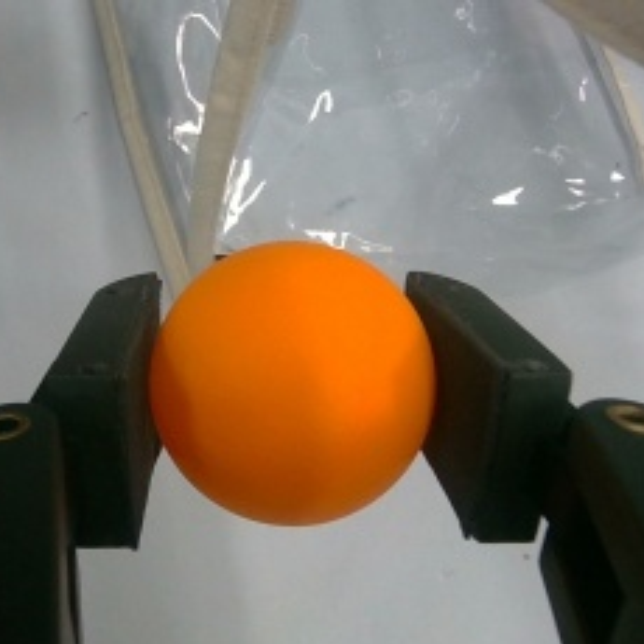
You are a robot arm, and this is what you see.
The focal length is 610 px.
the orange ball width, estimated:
4.3 centimeters
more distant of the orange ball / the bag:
the bag
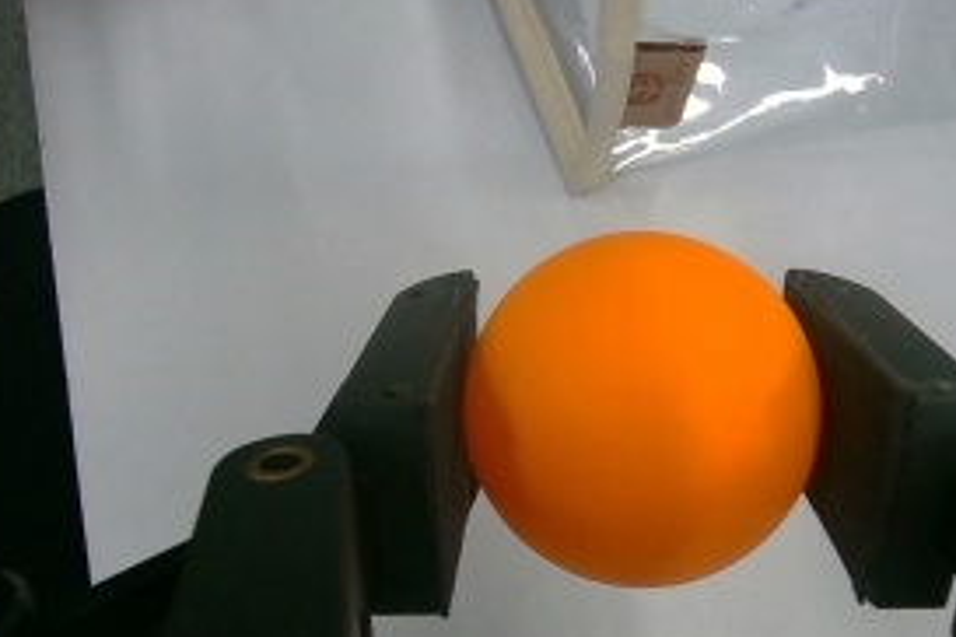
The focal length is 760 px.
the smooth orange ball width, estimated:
4.3 centimeters
